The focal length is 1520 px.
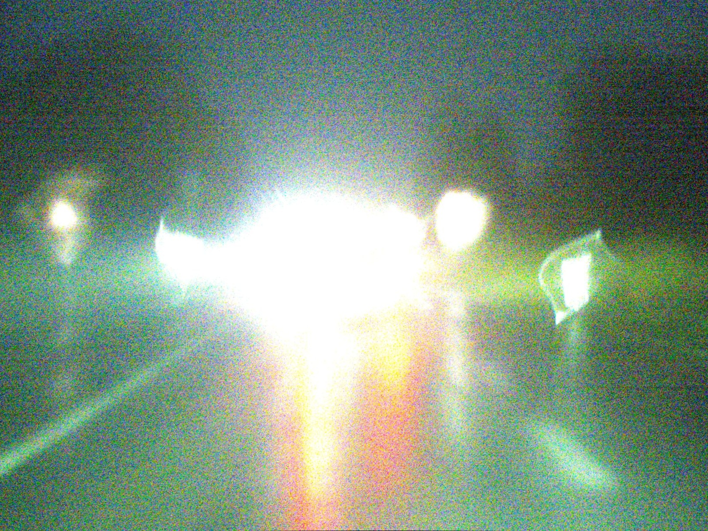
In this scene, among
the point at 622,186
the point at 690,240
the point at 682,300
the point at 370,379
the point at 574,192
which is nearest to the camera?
the point at 370,379

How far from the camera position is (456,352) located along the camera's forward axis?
178 feet

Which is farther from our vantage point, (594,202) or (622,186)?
(594,202)

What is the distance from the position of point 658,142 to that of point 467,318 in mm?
12141

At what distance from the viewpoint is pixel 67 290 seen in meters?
54.5

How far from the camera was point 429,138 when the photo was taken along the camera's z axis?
54391 millimetres

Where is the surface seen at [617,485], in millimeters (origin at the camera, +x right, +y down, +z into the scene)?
(1656, 1370, 9495)

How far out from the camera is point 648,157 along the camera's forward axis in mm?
44714

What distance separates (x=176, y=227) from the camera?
180 ft

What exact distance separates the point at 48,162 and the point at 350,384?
106 feet

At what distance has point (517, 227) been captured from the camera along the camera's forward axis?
178ft

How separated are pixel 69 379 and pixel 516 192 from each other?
56.8 feet

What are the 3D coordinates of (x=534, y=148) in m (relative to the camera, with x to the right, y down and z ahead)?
(6.45, -4.13, 53.99)

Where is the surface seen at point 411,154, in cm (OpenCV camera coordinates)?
(207, -394, 5425)

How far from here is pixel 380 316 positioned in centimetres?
2429

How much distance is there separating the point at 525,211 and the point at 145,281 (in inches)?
546

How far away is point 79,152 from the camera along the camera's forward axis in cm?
5433

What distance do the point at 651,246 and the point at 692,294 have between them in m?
7.69

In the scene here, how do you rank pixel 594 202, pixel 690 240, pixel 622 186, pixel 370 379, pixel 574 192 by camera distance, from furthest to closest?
pixel 574 192, pixel 594 202, pixel 622 186, pixel 690 240, pixel 370 379

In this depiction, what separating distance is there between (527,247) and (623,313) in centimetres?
1973

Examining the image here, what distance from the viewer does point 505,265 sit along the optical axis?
54.3 m

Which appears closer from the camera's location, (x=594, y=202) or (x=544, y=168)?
(x=594, y=202)

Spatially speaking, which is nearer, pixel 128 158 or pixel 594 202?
pixel 594 202
